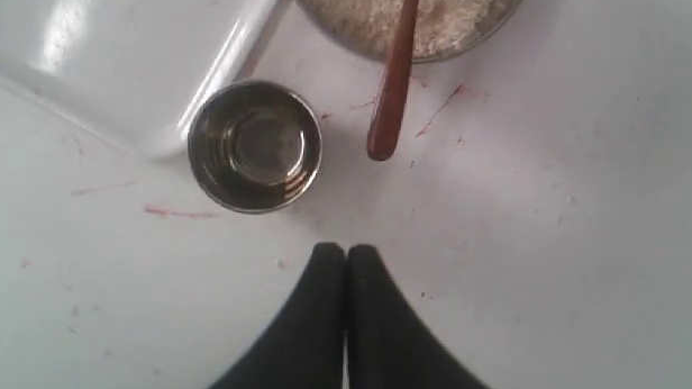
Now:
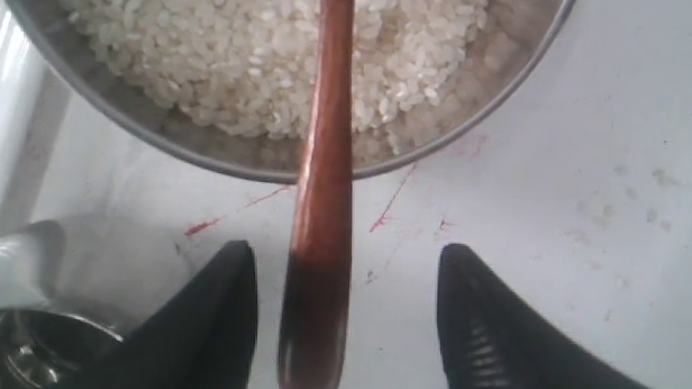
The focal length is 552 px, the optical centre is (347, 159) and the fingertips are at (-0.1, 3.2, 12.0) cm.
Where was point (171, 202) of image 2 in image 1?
[313, 98]
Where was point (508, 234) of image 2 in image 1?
[498, 154]
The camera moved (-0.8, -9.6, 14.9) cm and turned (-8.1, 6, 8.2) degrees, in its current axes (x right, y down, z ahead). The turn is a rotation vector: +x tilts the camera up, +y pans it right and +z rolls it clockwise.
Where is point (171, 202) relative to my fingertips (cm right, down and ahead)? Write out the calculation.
Match in image 1: (313, 98)
Lens distortion: small
With the camera's turn undone = (313, 98) rotated by (8.1, -6, -8.2) degrees = (238, 26)
Shift in y = 26 − 202 = -176 px
Pixels from centre = 26 − 159 = -133 px
Depth = (focal length × move down − pixels from centre × move ahead) / shift = (552 × (-9.6) − (-133) × 14.9) / (-176) = (-5299.2 − (-1981.7)) / (-176) = -3317.5 / (-176) = 18.8 cm
Right of the camera = (x − centre x) × depth / focal length = (171 − 347) × 18.8 / 552 = -6.0 cm
Down from the camera = (y − centre y) × depth / focal length = (202 − 159) × 18.8 / 552 = 1.5 cm
From the fingertips = (right, down, depth) − fingertips = (-6.0, 1.5, 18.8) − (-0.1, 3.2, 12.0) = (-5.9, -1.7, 6.8) cm
Would closing now pinch that exact spot? no
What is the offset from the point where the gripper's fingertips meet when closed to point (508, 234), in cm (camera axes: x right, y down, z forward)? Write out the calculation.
Match in image 1: (498, 154)
Lens distortion: small
With the camera's turn undone = (498, 154) rotated by (8.1, -6, -8.2) degrees = (431, 59)
Shift in y = 59 − 234 = -175 px
Pixels from centre = 59 − 159 = -100 px
Depth = (focal length × move down − pixels from centre × move ahead) / shift = (552 × (-9.6) − (-100) × 14.9) / (-175) = (-5299.2 − (-1490)) / (-175) = -3809.2 / (-175) = 21.8 cm
Right of the camera = (x − centre x) × depth / focal length = (508 − 347) × 21.8 / 552 = 6.4 cm
Down from the camera = (y − centre y) × depth / focal length = (234 − 159) × 21.8 / 552 = 3.0 cm
From the fingertips = (right, down, depth) − fingertips = (6.4, 3.0, 21.8) − (-0.1, 3.2, 12.0) = (6.5, -0.2, 9.8) cm
Would closing now pinch that exact spot? no
